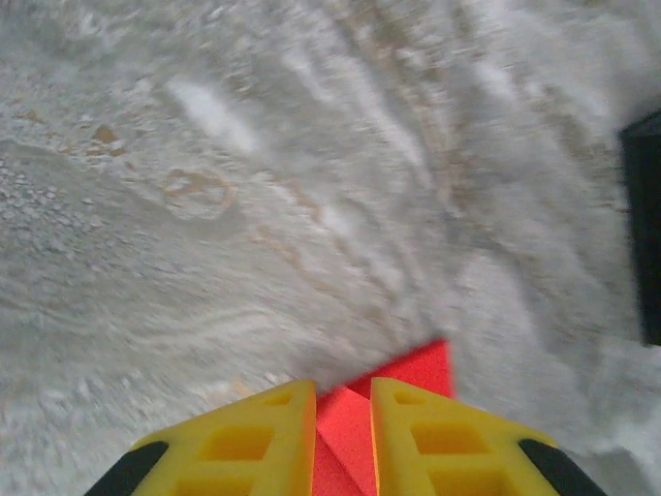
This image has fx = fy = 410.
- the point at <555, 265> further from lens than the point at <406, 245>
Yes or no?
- yes
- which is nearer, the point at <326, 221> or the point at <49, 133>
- the point at <49, 133>
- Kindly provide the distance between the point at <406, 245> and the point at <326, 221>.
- approximately 4.3cm
